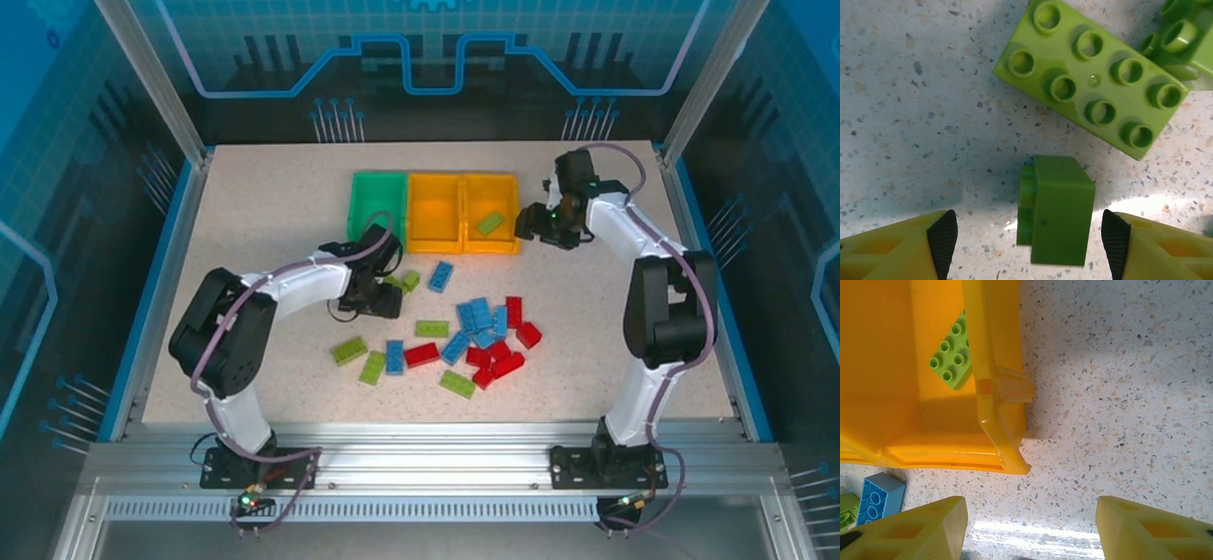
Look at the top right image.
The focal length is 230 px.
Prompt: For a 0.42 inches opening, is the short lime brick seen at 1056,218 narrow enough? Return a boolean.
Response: False

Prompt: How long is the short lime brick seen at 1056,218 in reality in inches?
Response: 1.6

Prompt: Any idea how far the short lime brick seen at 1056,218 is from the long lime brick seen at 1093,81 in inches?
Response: 1.9

